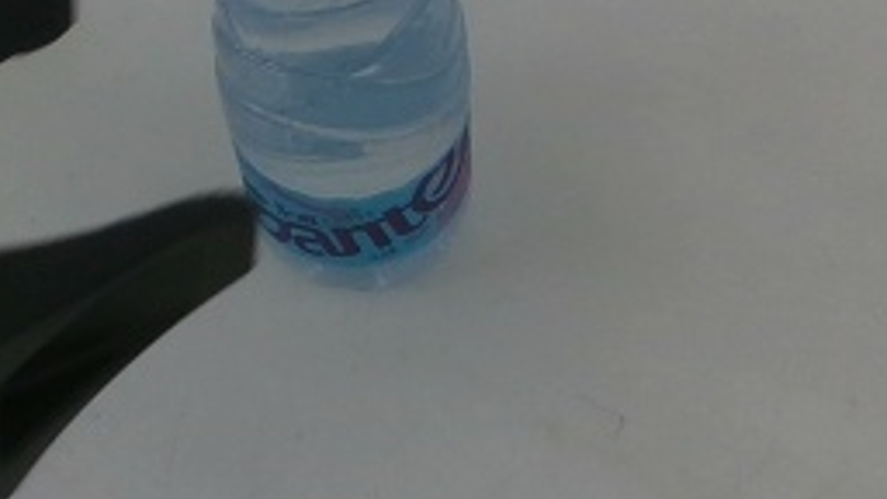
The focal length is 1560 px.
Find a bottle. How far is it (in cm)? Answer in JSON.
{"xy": [341, 39], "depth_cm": 34.2}
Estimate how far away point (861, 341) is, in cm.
44.3
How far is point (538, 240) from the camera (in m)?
0.469
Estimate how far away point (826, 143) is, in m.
0.478
